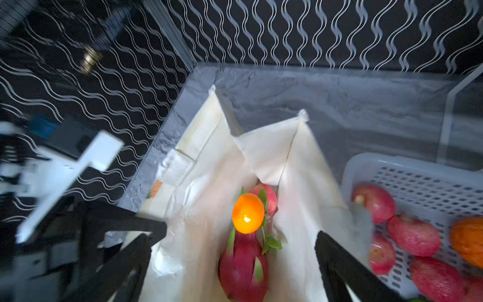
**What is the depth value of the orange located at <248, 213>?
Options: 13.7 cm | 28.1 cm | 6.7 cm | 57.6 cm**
28.1 cm

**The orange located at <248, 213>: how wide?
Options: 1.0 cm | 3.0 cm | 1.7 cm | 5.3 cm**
5.3 cm

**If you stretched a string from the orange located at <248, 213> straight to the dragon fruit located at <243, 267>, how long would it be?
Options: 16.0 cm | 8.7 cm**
8.7 cm

